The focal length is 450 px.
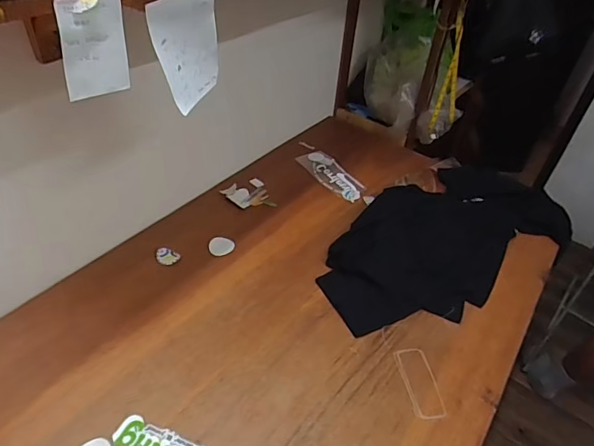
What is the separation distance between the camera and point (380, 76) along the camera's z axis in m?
1.625

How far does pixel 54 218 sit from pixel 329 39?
3.465 feet

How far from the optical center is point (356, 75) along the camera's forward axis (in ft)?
5.497

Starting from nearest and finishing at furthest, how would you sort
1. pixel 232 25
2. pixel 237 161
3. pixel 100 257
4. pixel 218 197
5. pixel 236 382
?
pixel 236 382 → pixel 100 257 → pixel 218 197 → pixel 232 25 → pixel 237 161

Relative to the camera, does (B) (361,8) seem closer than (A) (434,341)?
No

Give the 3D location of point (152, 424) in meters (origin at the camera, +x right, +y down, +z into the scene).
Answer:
(-0.255, 0.356, 0.793)

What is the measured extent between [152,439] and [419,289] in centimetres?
65.0

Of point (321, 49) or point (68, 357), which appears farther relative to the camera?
point (321, 49)

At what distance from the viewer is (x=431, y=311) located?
104.1cm

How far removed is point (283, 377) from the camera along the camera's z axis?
87.8 centimetres

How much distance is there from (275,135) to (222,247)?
71.4 cm

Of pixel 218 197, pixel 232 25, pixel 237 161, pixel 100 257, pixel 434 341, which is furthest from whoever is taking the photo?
pixel 237 161

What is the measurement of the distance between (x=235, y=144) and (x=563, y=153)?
66.82 inches

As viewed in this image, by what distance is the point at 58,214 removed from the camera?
3.385ft

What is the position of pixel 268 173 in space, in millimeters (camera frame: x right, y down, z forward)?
(-85, -152, 1390)

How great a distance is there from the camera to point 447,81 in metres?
1.458

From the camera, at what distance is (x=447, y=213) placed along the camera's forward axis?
1353 mm

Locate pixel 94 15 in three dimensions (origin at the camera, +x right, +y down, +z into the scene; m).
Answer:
(-0.218, -0.224, 0.498)

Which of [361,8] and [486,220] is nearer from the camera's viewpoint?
[486,220]

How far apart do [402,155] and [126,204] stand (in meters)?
0.909

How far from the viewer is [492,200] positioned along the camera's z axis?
137.9cm

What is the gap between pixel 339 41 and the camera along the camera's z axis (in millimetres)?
1576

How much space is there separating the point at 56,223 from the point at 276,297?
52.6cm
